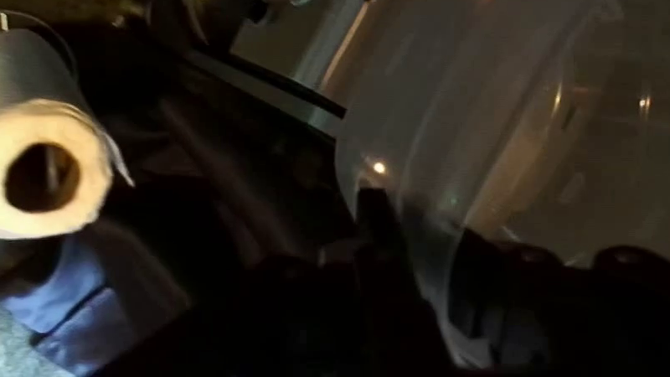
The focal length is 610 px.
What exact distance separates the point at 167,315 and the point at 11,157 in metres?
0.242

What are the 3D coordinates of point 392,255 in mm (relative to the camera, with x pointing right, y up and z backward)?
(12, -14, -130)

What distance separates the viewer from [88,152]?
0.340 meters

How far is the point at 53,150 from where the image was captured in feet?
1.111

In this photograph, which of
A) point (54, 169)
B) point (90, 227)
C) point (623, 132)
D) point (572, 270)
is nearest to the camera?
point (572, 270)

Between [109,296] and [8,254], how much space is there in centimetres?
11.3

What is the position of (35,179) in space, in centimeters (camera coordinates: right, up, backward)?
(-17.3, 0.5, -34.2)

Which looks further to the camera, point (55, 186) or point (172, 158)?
point (172, 158)

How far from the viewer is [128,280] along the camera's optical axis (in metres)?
0.559

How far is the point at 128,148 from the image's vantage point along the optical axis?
0.633 metres

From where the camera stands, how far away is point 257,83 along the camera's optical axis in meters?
0.446

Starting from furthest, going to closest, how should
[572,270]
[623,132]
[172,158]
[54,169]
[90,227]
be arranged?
[172,158]
[90,227]
[54,169]
[623,132]
[572,270]

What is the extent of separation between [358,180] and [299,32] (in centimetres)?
22.9

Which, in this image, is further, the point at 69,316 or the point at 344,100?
the point at 69,316

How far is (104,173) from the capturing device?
1.147ft

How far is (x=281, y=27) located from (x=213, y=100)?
30.6 cm

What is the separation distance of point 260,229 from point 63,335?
12.70 inches

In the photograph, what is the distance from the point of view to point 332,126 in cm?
38.6

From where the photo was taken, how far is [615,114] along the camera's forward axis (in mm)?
249

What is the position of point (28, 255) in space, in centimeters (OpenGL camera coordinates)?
(-32.5, -7.1, -63.0)

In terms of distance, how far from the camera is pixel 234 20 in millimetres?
519

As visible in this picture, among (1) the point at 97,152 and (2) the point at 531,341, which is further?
(1) the point at 97,152
